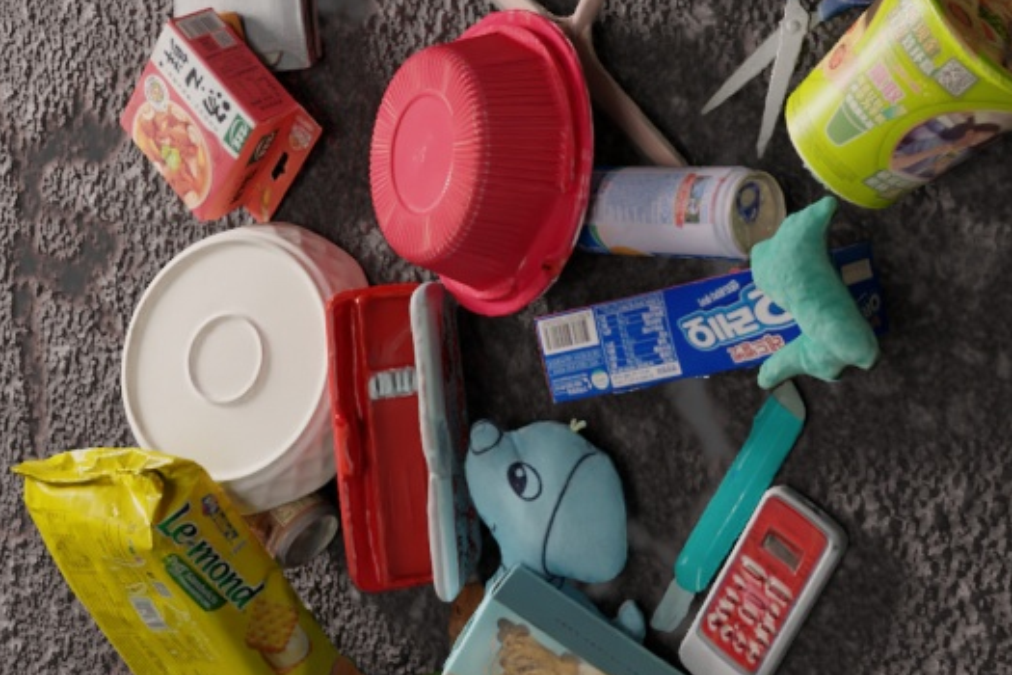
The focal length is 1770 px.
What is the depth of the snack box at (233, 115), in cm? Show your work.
Edges: (157, 39), (284, 197)
Actual size ≈ 14.4 cm
Size in the image = √((284 − 157)² + (197 − 39)²) = 203 px
Depth = focal length × actual size / size in the image = 1770 × 14.4 / 203 = 125.6 cm
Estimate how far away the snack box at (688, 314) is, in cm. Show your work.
Edges: (544, 365), (879, 287)
Actual size ≈ 20.0 cm
Size in the image = √((879 − 544)² + (365 − 287)²) = 344 px
Depth = focal length × actual size / size in the image = 1770 × 20.0 / 344 = 102.9 cm
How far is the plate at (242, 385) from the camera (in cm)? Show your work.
Edges: (253, 225), (253, 512)
Actual size ≈ 20.0 cm
Size in the image = 512 − 225 = 287 px
Depth = focal length × actual size / size in the image = 1770 × 20.0 / 287 = 123.3 cm
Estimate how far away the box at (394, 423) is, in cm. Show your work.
Edges: (384, 285), (417, 587)
Actual size ≈ 19.6 cm
Size in the image = √((417 − 384)² + (587 − 285)²) = 304 px
Depth = focal length × actual size / size in the image = 1770 × 19.6 / 304 = 114.1 cm
